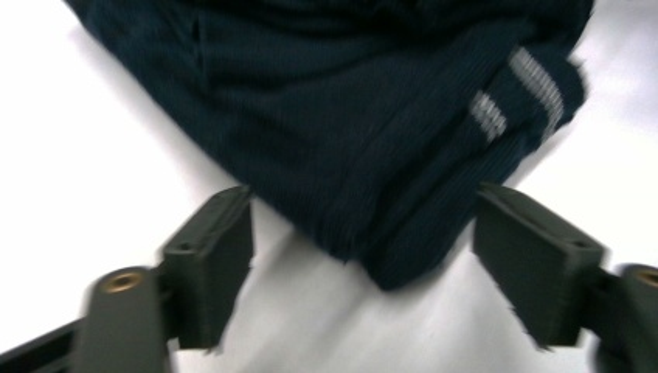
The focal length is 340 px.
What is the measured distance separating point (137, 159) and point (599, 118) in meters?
0.205

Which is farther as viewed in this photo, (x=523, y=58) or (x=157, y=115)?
(x=157, y=115)

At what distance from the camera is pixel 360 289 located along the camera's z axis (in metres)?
0.111

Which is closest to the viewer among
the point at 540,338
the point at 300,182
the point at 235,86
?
the point at 540,338

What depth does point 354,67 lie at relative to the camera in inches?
4.49

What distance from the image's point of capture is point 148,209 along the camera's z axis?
0.425 ft

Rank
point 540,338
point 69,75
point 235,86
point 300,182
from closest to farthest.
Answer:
point 540,338 → point 300,182 → point 235,86 → point 69,75

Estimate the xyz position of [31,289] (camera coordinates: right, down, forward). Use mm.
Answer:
(-101, 35, 113)

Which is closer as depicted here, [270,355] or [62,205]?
[270,355]

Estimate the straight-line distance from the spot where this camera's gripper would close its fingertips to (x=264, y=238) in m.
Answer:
0.036

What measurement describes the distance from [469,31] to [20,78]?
218 millimetres

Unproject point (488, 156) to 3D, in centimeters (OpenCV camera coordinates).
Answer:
(4.8, -0.9, 10.1)

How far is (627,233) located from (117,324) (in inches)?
6.06

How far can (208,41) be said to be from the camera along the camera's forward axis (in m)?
0.118

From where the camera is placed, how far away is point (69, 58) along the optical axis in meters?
0.181

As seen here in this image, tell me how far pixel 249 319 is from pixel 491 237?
0.250ft

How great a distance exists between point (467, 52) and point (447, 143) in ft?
0.120

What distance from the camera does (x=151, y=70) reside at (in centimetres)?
13.4

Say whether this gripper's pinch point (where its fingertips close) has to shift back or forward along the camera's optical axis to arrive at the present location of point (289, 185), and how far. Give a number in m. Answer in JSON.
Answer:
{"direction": "back", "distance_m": 0.018}

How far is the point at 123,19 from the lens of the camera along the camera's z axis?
148mm

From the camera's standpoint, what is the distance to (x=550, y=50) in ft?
0.438

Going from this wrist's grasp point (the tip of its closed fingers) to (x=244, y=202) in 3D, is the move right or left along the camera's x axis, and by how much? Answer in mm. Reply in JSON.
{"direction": "left", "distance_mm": 32}

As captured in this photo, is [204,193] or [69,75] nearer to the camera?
[204,193]

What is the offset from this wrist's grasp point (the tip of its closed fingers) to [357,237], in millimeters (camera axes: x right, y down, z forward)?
(-2, 6, -24)

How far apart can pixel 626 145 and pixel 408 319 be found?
124 mm

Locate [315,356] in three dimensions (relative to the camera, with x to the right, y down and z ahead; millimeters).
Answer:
(-4, 51, 101)

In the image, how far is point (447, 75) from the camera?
0.120 m
